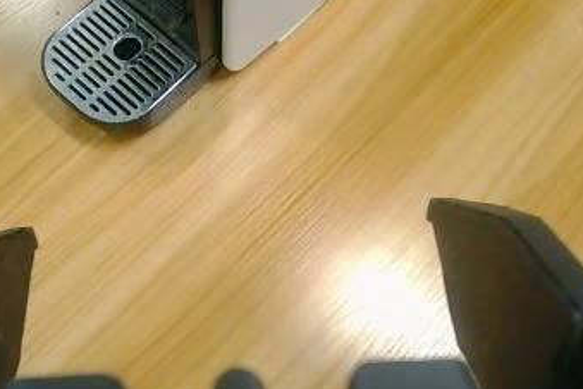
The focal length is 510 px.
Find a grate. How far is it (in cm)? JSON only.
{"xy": [107, 61], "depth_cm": 32.2}
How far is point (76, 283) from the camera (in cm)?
31.1
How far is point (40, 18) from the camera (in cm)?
35.4
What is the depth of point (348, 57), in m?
0.355
